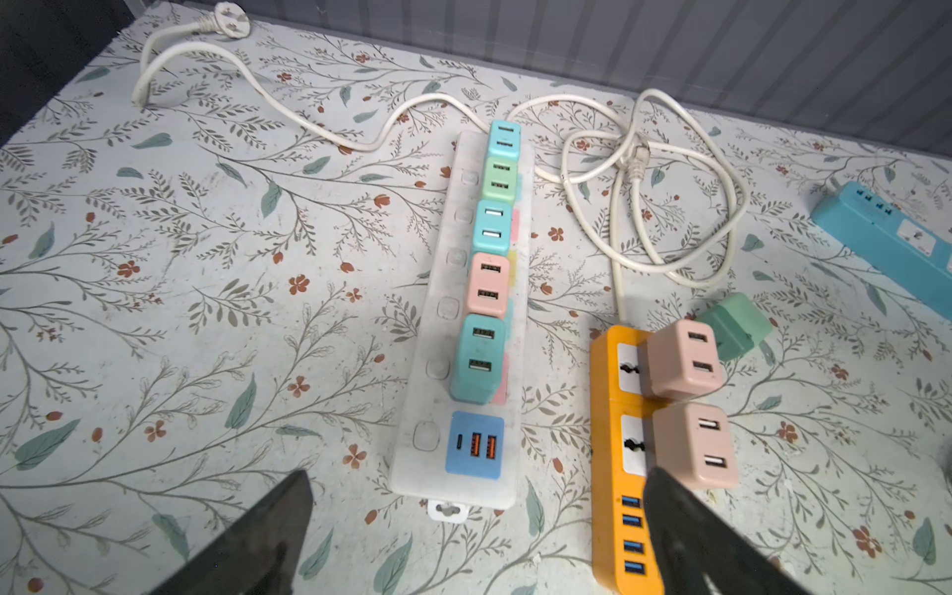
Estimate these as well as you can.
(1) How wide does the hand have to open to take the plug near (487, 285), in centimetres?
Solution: 2.5 cm.
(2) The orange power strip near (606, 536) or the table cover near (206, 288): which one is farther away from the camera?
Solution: The table cover.
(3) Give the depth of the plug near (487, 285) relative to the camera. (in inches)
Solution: 8.2 in.
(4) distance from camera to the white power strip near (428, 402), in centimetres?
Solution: 21.6 cm.
